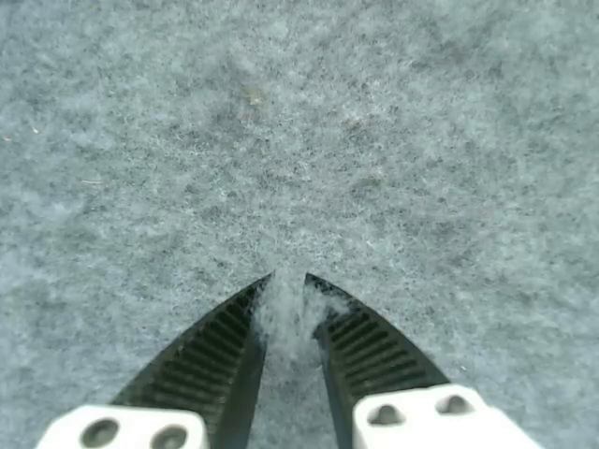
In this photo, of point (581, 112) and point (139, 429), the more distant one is point (581, 112).
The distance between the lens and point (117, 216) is 14 cm.
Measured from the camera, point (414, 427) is 7 cm away.
